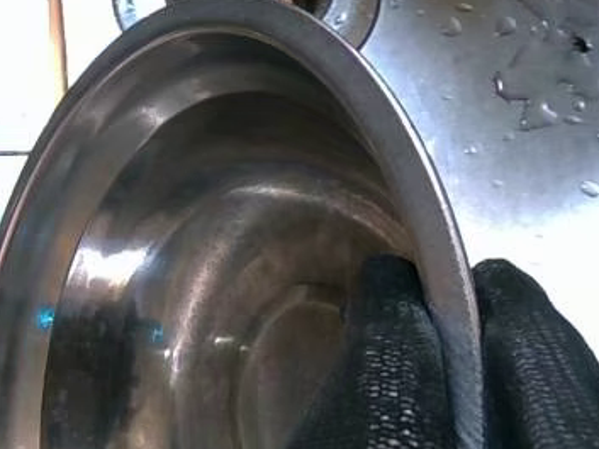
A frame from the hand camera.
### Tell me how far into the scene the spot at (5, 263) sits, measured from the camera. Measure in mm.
179

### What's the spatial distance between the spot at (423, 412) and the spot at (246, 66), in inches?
3.4

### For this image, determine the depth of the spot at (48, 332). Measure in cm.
18.3

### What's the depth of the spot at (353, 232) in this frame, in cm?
14.0

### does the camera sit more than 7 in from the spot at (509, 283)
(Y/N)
N

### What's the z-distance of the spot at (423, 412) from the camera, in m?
0.064

